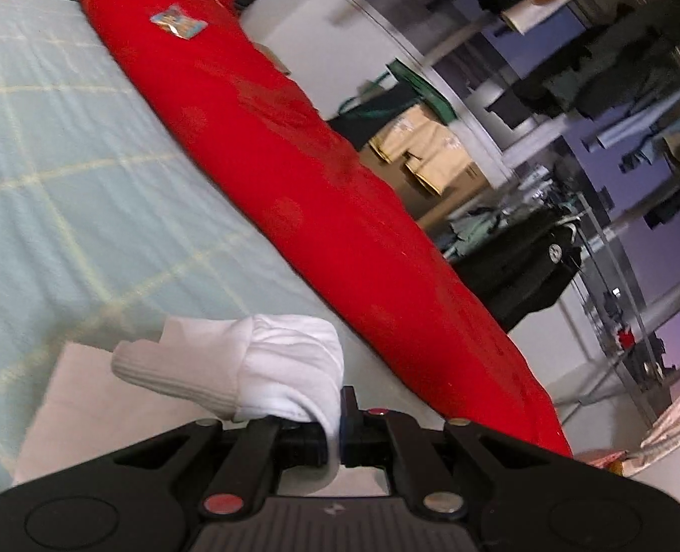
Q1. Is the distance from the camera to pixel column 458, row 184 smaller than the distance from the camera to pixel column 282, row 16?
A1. Yes.

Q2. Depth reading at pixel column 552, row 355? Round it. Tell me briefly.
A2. Maybe 2.5 meters.

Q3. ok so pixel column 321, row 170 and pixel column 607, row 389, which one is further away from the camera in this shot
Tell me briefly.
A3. Pixel column 607, row 389 is further.

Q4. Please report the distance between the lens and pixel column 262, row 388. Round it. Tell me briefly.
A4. Looks like 0.1 meters.

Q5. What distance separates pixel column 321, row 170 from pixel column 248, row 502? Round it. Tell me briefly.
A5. It's about 0.6 meters.

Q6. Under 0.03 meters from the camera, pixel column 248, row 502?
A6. No.

